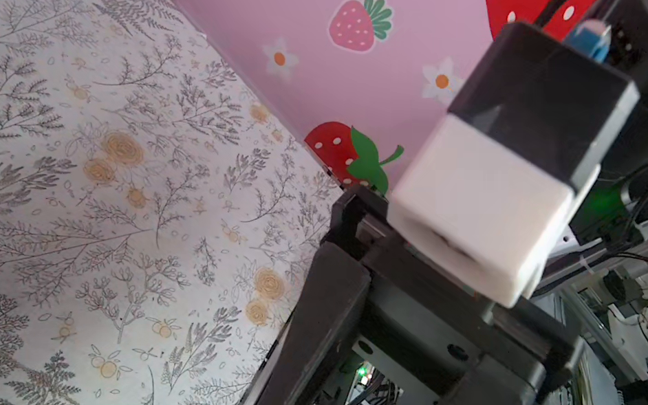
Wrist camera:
(1) What's the depth to the spot at pixel (x=505, y=11)? No need to be exact. Use a full sentence.
Solution: From where the picture was taken, the spot at pixel (x=505, y=11) is about 60 centimeters away.
(2) How far does the spot at pixel (x=247, y=247) lie from the point of view of this shot? No need to be exact. Use a full sentence.
Solution: The spot at pixel (x=247, y=247) lies at roughly 54 centimeters from the camera.
(3) Work out whether the spot at pixel (x=455, y=69) or the spot at pixel (x=527, y=255) is the more distant one. Use a full sentence.
Solution: Checking the spot at pixel (x=455, y=69) against the spot at pixel (x=527, y=255), the farther from the camera turns out to be the spot at pixel (x=455, y=69).
(4) Which one is less deep in the scene, the spot at pixel (x=60, y=254) or the spot at pixel (x=26, y=377)? Use a full sentence.
Solution: Between the spot at pixel (x=60, y=254) and the spot at pixel (x=26, y=377), the lens is nearest to the spot at pixel (x=26, y=377).
(5) what is distance of the spot at pixel (x=219, y=87) to the camera
No need to be exact. Use a full sentence.
Solution: The spot at pixel (x=219, y=87) has a depth from the camera of 65 centimeters.
(6) I need the actual distance from the spot at pixel (x=60, y=254) to the spot at pixel (x=505, y=11), not the on-screen one. No need to be exact. Use a full sentence.
Solution: The real-world distance between the spot at pixel (x=60, y=254) and the spot at pixel (x=505, y=11) is approximately 56 centimeters.
(7) The spot at pixel (x=247, y=247) to the spot at pixel (x=527, y=255), how far? No need to be exact. Use a full sentence.
Solution: From the spot at pixel (x=247, y=247) to the spot at pixel (x=527, y=255) it is 48 centimeters.
(8) How long would a straight line from the spot at pixel (x=26, y=377) to the spot at pixel (x=455, y=69) be? No need to be exact. Use a full sentence.
Solution: In the real scene, the spot at pixel (x=26, y=377) and the spot at pixel (x=455, y=69) are separated by 58 centimeters, point to point.
